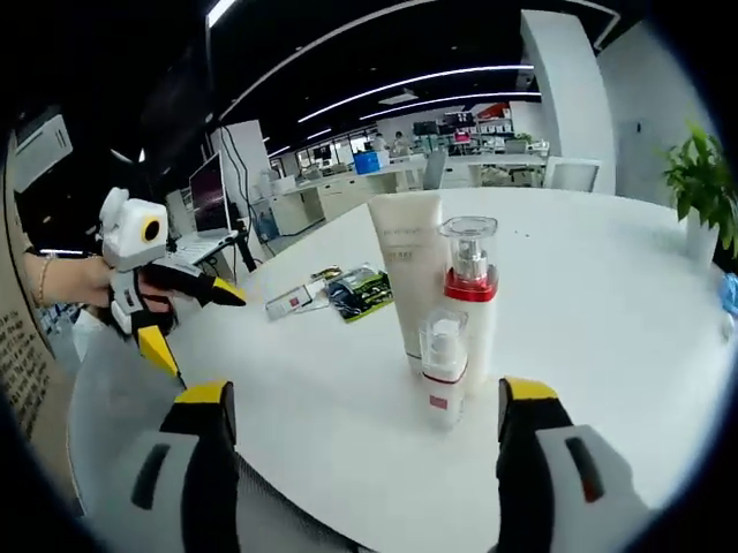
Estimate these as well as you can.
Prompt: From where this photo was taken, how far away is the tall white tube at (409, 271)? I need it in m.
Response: 0.186

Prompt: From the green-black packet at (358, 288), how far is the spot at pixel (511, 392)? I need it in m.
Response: 0.366

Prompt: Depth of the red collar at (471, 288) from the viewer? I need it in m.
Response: 0.152

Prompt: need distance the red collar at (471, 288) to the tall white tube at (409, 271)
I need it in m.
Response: 0.051

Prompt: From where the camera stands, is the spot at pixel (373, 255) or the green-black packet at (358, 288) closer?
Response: green-black packet at (358, 288)

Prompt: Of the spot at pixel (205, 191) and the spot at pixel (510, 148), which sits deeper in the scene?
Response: spot at pixel (510, 148)

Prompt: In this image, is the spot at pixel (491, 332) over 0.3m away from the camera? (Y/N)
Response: N

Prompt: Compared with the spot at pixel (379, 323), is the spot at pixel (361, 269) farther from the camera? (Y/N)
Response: Y

